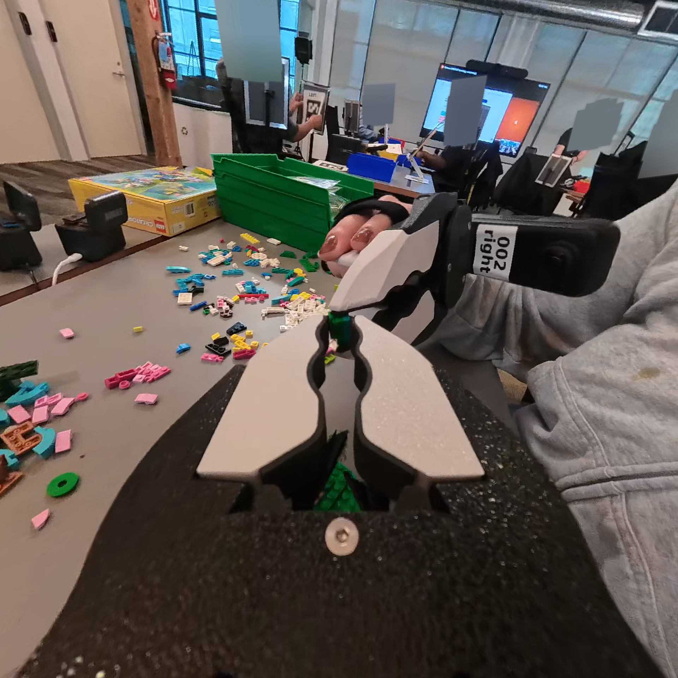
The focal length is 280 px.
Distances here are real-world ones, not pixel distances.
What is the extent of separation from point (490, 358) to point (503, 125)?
589.1 cm

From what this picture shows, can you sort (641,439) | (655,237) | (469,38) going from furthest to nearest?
(469,38) → (655,237) → (641,439)

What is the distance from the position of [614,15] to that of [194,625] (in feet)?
23.769

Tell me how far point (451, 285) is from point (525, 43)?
7231mm

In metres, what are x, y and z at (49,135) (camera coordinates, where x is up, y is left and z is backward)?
(2.242, 3.187, -3.133)

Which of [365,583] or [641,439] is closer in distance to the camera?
[365,583]

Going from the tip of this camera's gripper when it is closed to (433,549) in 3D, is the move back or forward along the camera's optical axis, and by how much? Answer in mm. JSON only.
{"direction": "back", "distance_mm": 96}

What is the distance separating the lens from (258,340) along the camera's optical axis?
0.346 m

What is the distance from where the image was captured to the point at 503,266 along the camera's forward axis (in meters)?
0.208

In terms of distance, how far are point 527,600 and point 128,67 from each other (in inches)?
232.05

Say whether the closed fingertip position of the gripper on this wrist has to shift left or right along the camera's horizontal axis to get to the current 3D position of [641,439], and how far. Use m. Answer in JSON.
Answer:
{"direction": "right", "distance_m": 0.194}

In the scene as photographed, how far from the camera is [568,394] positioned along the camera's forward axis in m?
0.243

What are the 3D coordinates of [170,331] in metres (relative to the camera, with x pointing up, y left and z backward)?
(0.008, 0.197, -0.331)

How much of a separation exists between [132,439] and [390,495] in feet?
0.782

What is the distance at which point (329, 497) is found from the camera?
0.680 ft

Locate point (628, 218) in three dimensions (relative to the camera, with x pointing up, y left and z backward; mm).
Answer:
(119, -286, -281)

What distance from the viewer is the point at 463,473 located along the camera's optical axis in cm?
6.4

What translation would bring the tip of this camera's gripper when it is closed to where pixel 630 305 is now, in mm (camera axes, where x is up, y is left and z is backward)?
(23, -279, -129)

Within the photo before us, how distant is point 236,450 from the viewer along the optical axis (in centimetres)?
6.8

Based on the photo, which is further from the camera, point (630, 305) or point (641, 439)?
point (630, 305)

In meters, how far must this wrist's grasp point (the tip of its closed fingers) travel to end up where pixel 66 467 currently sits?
0.228

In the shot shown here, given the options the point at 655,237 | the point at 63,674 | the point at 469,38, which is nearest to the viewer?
the point at 63,674

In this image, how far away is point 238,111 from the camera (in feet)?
5.520

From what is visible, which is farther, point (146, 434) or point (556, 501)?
point (146, 434)

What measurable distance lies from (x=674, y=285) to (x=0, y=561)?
47.6 centimetres

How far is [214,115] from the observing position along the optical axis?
3.632 metres

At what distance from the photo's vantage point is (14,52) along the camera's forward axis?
272.0cm
